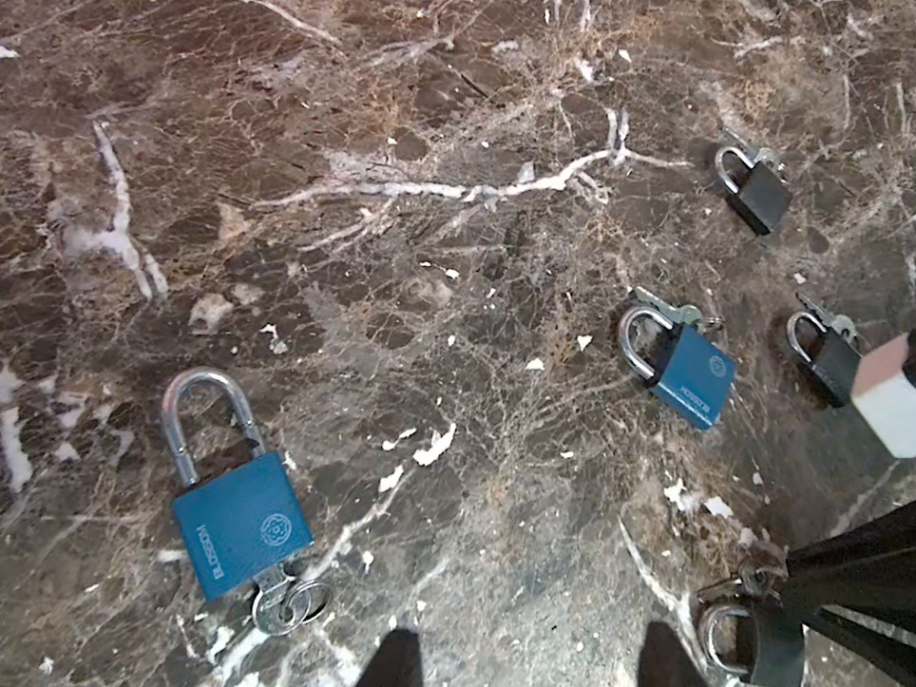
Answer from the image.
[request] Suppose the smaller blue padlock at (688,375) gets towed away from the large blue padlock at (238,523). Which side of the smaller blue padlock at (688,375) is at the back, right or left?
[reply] left
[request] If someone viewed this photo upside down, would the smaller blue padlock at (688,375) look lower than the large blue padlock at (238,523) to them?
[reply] yes
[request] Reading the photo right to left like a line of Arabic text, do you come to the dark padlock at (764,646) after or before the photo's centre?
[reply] before
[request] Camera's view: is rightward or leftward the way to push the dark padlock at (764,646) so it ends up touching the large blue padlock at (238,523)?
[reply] leftward
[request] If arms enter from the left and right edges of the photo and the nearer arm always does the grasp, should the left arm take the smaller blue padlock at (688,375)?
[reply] no
